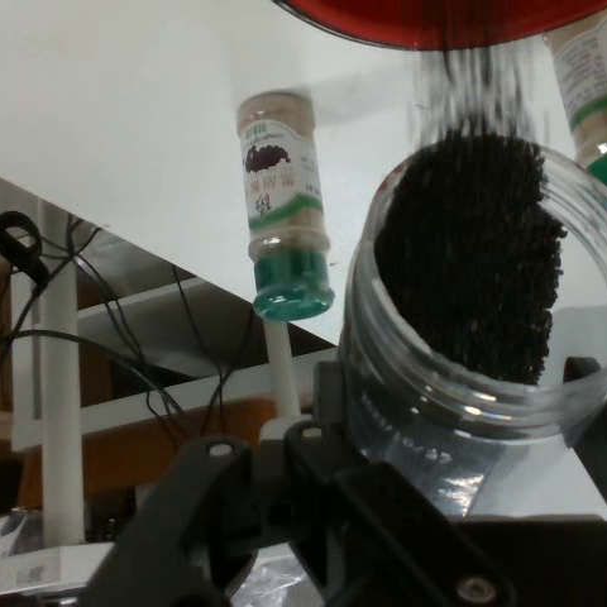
**which of the red bowl at (401, 24) and the jar at (288, 245) does the camera see from farther away**
The jar.

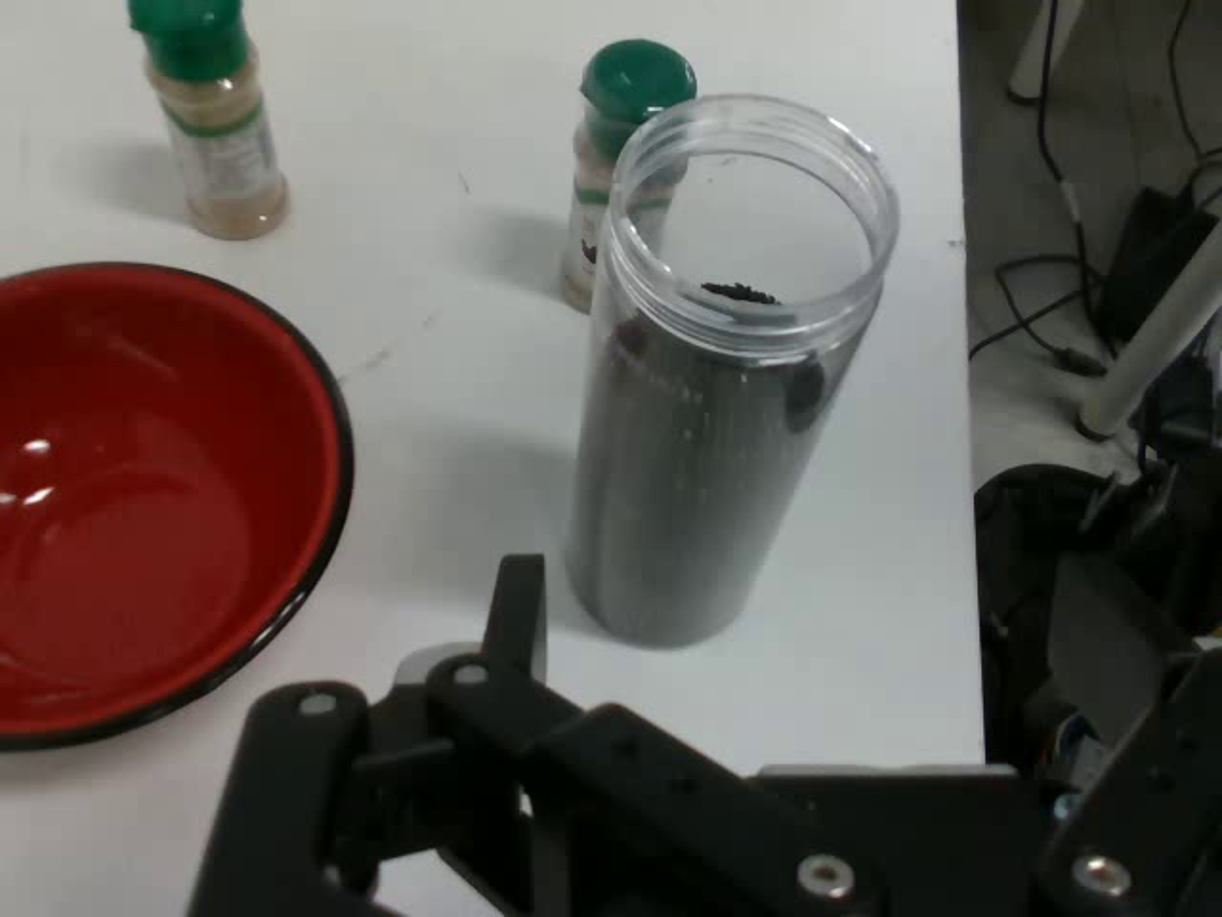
**which of the red bowl at (176, 434) and the jar at (787, 228) does the camera see from farther away**
The red bowl.

